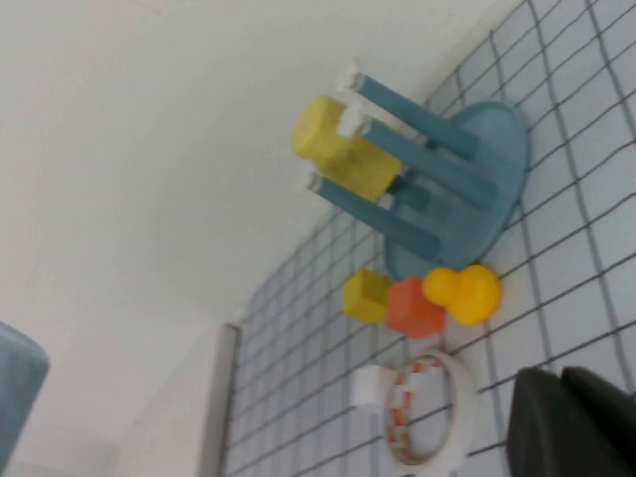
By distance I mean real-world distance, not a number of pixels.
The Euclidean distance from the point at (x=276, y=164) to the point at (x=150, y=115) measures 0.139 metres.
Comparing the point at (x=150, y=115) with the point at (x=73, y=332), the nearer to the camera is the point at (x=150, y=115).
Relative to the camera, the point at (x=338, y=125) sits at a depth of 0.446 metres.
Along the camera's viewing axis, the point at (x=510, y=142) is 0.436 metres out.
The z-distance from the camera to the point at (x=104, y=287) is 0.829 metres.
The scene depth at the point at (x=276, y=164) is 0.652 metres.
